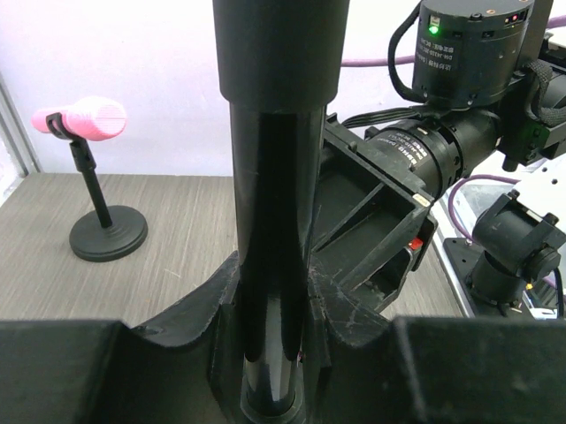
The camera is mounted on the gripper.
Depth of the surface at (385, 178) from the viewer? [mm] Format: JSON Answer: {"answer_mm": 186}
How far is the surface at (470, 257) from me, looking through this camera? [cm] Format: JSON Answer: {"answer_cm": 56}
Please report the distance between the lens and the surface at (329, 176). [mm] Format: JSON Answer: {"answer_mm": 203}
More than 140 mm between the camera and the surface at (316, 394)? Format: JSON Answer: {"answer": false}
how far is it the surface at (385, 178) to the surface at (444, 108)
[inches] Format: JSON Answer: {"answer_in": 3}
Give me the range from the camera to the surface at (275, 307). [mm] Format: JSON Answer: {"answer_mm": 108}
